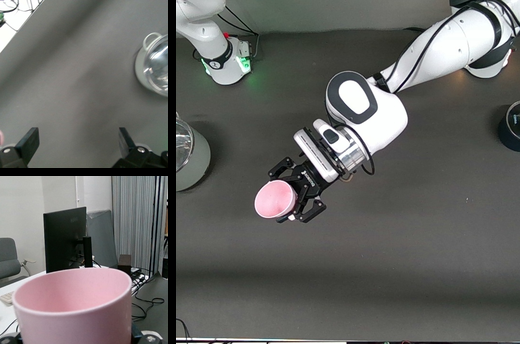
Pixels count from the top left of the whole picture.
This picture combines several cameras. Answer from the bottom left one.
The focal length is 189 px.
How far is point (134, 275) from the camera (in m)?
1.19
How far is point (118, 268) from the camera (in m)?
1.16
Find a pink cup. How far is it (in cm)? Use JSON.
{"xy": [75, 316], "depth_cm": 8.2}
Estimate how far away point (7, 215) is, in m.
2.21
